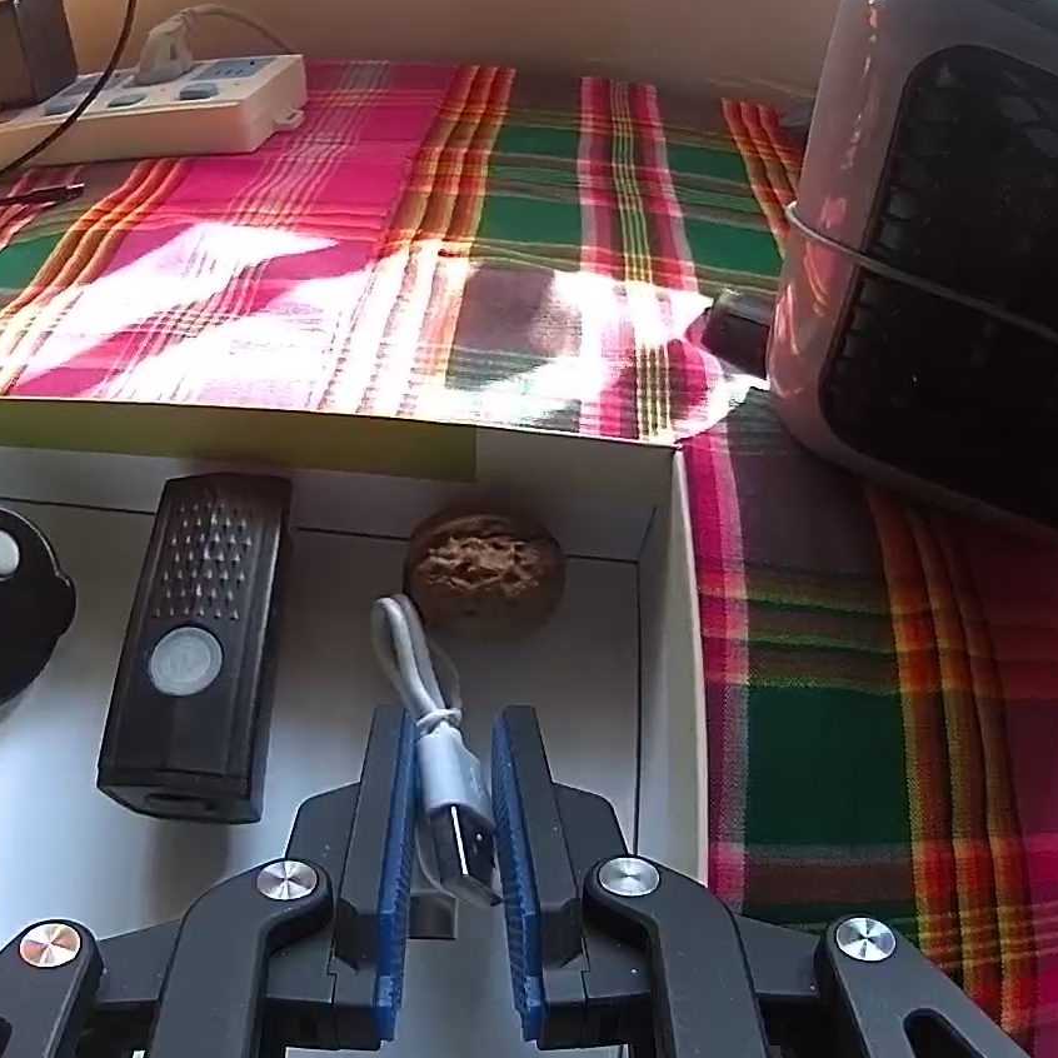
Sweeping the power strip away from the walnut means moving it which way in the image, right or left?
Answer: left
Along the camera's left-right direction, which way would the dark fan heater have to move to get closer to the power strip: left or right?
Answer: left
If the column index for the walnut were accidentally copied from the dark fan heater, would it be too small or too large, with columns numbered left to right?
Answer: too large
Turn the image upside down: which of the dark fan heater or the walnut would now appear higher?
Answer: the walnut
